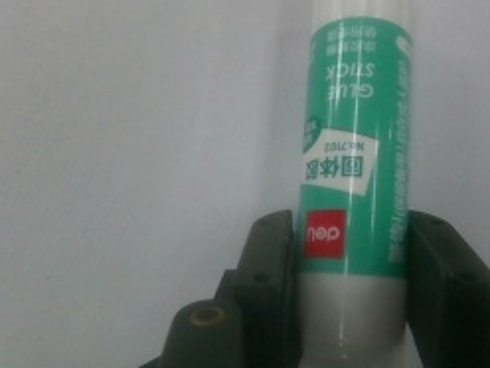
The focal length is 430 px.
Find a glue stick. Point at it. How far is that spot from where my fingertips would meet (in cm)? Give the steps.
Where the fingertips would meet: at (343, 248), depth: about 11.4 cm
Glue stick: at (354, 181), depth: about 8.4 cm
Forward = object depth - fingertip depth = 8.4 - 11.4 = -3.0 cm
Right of the fingertips: about 0.0 cm
Down from the fingertips: about -1.5 cm
Total distance = sqrt(forward^2 + right^2 + down^2) = sqrt((-3.0)^2 + 0.0^2 + (-1.5)^2) = 3.4 cm
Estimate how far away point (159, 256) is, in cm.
11.3
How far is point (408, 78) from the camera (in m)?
0.089
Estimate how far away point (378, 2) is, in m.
0.087
